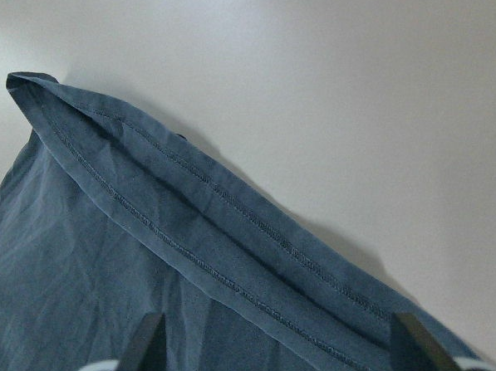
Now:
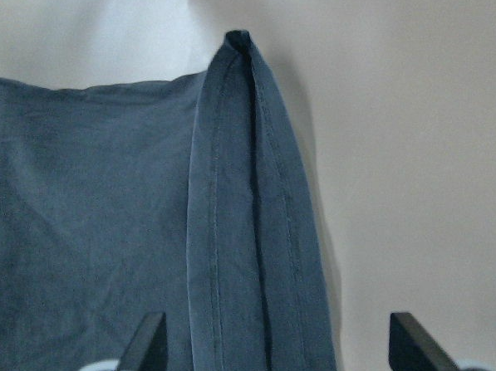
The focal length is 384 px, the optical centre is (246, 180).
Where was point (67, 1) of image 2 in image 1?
out of view
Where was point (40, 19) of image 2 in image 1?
out of view
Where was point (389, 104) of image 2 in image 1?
out of view
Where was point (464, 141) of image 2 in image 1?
out of view
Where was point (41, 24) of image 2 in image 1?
out of view
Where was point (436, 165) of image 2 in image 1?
out of view
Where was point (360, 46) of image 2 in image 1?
out of view
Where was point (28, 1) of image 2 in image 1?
out of view
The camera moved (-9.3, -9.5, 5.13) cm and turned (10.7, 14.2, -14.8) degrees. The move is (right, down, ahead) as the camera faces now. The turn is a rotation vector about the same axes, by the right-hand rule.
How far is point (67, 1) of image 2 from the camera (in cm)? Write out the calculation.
Same point in image 1: out of view, so can't triangulate
Depth by eye ≈ 48.2 cm
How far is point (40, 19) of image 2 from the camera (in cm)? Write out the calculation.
Same point in image 1: out of view, so can't triangulate
Depth by eye ≈ 47.8 cm
